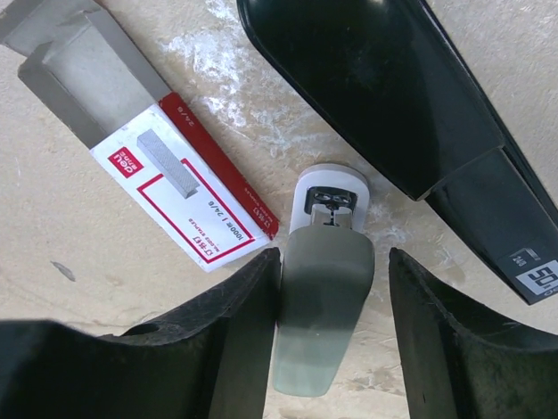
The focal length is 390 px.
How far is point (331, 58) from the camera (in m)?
0.070
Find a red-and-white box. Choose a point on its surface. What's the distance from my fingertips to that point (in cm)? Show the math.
Where the fingertips would meet: pixel (332, 279), depth ≈ 14.8 cm
Red-and-white box: pixel (85, 70), depth ≈ 13.6 cm
Ahead = object depth − fingertip depth = 13.6 − 14.8 = -1.2 cm
Right of the fingertips ≈ -8.8 cm
Down from the fingertips ≈ -7.6 cm
Total distance = √(ahead² + right² + down²) = √((-1.2)² + (-8.8)² + (-7.6)²) = 11.7 cm
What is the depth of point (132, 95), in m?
0.138
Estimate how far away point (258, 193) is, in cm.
16.4
